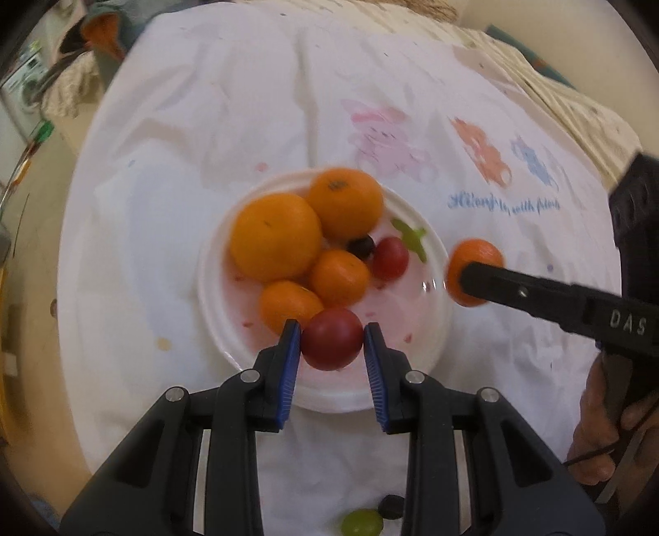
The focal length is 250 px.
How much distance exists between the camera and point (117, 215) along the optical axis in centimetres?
15.5

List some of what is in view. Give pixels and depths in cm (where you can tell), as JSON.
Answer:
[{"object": "small red fruit", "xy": [390, 258], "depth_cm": 19.6}, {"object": "dark grape", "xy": [361, 245], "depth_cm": 20.6}, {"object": "wrinkled white cloth", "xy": [206, 124], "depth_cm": 22.4}, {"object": "translucent green grape", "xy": [361, 522]}, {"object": "round white plate", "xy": [428, 355], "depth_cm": 16.6}]

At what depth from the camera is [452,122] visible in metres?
0.32

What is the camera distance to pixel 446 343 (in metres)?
0.19

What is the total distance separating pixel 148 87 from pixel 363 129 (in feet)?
0.92

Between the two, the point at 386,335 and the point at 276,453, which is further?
the point at 386,335

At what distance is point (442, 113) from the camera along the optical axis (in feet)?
1.05

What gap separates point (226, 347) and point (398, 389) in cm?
10.9

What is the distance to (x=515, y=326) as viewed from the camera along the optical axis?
0.20 metres

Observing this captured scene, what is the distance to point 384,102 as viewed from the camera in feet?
1.01

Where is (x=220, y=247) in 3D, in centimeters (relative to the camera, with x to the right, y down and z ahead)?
(-8.0, -1.3, 17.1)

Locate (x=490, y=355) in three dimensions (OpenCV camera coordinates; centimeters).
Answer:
(14.5, 8.2, 18.7)

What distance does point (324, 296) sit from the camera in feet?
0.56

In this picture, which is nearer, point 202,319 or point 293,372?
point 293,372

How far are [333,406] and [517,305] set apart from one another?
11.7 centimetres

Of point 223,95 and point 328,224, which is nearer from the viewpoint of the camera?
point 328,224

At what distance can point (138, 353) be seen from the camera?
0.412ft

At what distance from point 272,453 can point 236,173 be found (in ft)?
0.76
